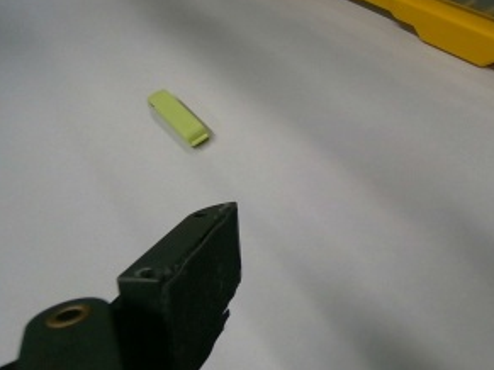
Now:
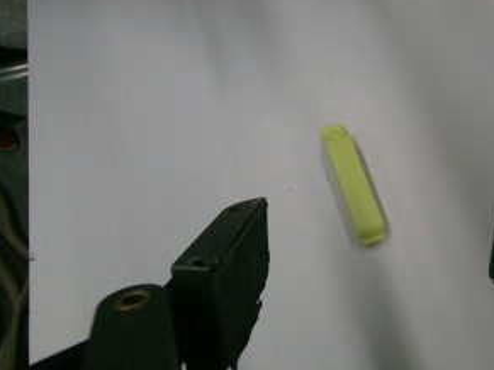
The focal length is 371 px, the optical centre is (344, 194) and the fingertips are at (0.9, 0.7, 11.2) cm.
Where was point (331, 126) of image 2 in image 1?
[154, 91]
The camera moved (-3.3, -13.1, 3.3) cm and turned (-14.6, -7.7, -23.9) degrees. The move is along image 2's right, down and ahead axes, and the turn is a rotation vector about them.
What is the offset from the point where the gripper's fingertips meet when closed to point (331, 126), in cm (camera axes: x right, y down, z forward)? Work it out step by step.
In image 1: (154, 91)
Lens distortion: small
Without the rotation = (154, 91) rotated by (14.6, 7.7, 23.9) degrees = (273, -77)
Shift in y = -77 - 126 = -203 px
Pixels from centre = -77 - 194 = -271 px
Depth = (focal length * move down - pixels from centre * move ahead) / shift = (371 * (-13.1) - (-271) * 3.3) / (-203) = (-4860.1 - (-894.3)) / (-203) = -3965.8 / (-203) = 19.5 cm
Right of the camera = (x - centre x) * depth / focal length = (331 - 344) * 19.5 / 371 = -0.7 cm
Down from the camera = (y - centre y) * depth / focal length = (126 - 194) * 19.5 / 371 = -3.6 cm
From the fingertips = (right, down, depth) - fingertips = (-0.7, -3.6, 19.5) - (0.9, 0.7, 11.2) = (-1.6, -4.3, 8.3) cm
Is that point where the fingertips would close? no
